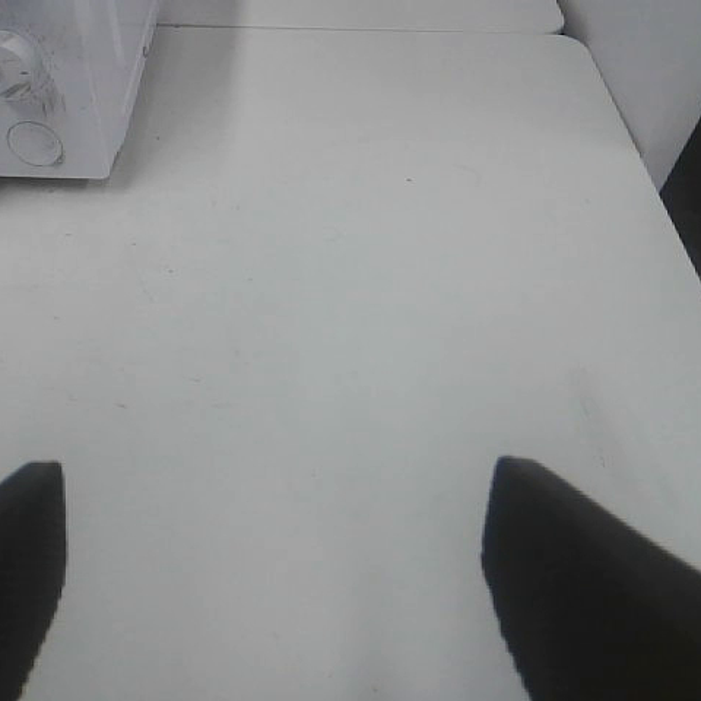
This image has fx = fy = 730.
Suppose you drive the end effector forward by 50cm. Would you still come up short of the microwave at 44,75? no
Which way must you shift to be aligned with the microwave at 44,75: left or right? Left.
